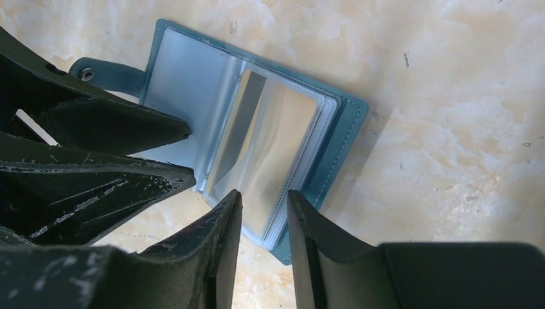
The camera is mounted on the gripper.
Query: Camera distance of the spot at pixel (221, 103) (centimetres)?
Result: 18.3
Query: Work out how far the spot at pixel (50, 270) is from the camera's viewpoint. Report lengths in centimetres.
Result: 3.2
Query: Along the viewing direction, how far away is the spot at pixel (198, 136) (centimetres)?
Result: 19.5
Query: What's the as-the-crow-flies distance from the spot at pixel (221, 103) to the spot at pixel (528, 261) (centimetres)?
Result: 17.0
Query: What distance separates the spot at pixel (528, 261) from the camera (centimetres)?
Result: 3.3
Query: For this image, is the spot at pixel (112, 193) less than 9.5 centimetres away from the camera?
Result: No.
